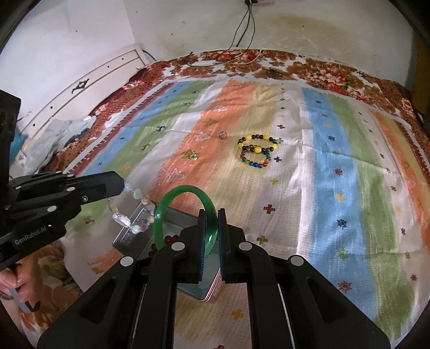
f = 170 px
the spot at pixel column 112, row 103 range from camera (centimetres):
71.4
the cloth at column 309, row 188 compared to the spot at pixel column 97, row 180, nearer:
spot at pixel column 97, row 180
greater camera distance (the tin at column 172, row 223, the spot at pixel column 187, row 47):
spot at pixel column 187, row 47
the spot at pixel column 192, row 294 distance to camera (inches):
7.0
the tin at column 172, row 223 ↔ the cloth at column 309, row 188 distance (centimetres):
24.8
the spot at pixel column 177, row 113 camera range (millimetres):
509
